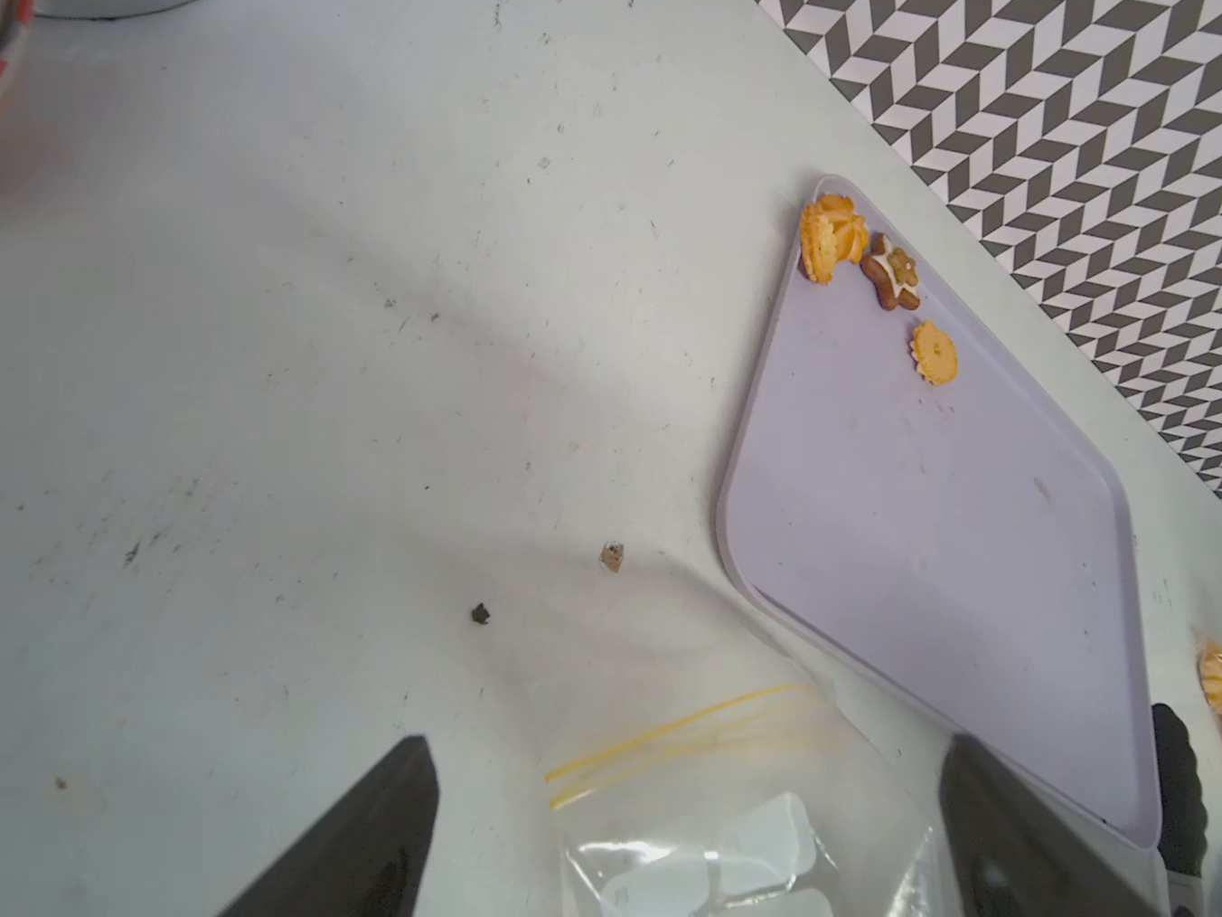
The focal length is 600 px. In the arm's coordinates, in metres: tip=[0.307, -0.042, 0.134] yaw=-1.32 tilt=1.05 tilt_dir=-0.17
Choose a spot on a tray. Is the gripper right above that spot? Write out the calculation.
Tray: at (912, 507)
Where the gripper would land: (420, 731)
Gap right in the picture: about 0.272 m
Gap up in the picture: about 0.109 m
Picture right, in the arm's axes = (cos(yaw), sin(yaw)) = (cos(-1.32), sin(-1.32)) = (0.248, -0.969)
Picture up, in the arm's axes = (-sin(yaw), cos(yaw)) = (0.969, 0.248)
Move = gap right * picture right + gap up * picture up = 0.272 * (0.248, -0.969) + 0.109 * (0.969, 0.248) = (0.173, -0.237) m
New position = tip + move = (0.307, -0.042) + (0.173, -0.237) = (0.480, -0.279) m
Distance to move = sqrt(0.173^2 + (-0.237)^2) = 0.293 m
Lined up (within 0.02 m)? 0.293 >= 0.02, so no
